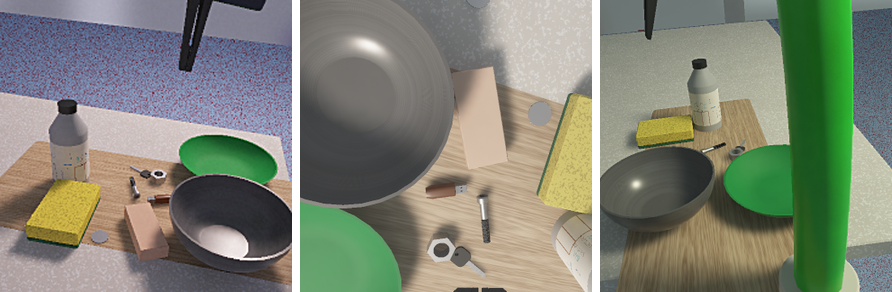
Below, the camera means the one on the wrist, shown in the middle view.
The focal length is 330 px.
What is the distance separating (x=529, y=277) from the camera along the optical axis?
1.226 ft

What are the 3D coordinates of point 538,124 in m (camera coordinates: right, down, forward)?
(0.096, -0.022, 0.334)

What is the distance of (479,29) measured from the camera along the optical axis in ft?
1.029

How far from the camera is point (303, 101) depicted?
1.029ft

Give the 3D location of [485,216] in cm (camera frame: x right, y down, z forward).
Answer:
(4.2, 7.3, 34.4)

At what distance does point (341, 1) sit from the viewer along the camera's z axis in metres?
0.271

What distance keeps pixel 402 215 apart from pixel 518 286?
15.9 centimetres

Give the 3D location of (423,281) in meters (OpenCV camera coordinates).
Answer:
(-0.024, 0.147, 0.367)

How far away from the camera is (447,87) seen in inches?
10.57

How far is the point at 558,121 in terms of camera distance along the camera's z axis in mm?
336

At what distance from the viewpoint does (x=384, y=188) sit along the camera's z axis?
29.1cm

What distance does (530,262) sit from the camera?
0.370 m

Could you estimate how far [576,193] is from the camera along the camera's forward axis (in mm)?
324
